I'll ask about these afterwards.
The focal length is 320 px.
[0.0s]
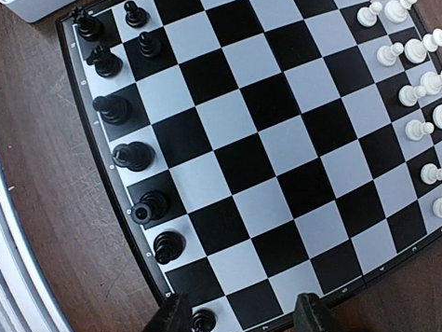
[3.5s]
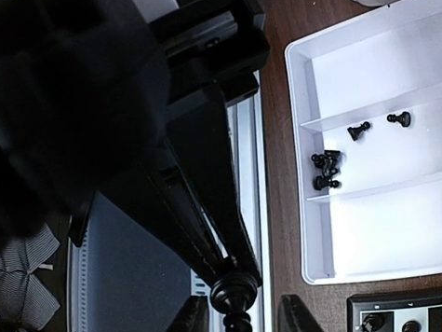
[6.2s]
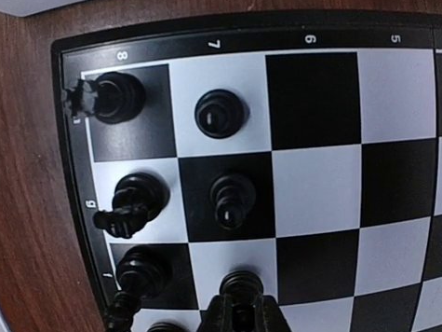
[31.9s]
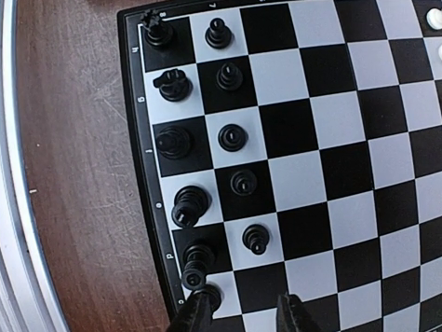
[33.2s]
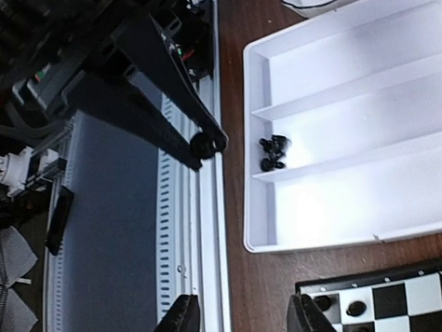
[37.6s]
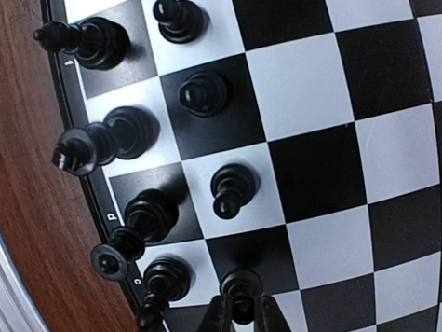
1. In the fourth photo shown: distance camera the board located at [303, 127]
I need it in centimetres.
18.1 cm from the camera.
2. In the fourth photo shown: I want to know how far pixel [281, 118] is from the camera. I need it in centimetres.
Approximately 18.0 cm.
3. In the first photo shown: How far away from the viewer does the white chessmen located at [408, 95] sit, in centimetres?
Estimated at 19.9 cm.
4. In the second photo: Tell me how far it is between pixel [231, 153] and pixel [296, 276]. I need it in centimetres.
Looks like 27.1 cm.
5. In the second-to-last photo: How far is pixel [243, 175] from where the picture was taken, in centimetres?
Around 40.1 cm.
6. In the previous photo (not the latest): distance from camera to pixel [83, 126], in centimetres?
That's 75.3 cm.
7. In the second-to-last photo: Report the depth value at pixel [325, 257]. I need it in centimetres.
Roughly 30.4 cm.
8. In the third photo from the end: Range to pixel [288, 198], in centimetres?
I'd estimate 18.2 cm.
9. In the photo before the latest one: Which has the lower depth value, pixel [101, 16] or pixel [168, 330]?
It looks like pixel [168, 330] is nearer.
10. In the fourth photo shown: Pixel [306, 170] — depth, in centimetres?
Looks like 18.2 cm.
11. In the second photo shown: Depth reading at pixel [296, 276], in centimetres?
It's about 32.5 cm away.
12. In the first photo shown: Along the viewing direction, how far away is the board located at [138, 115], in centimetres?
Maybe 20.4 cm.
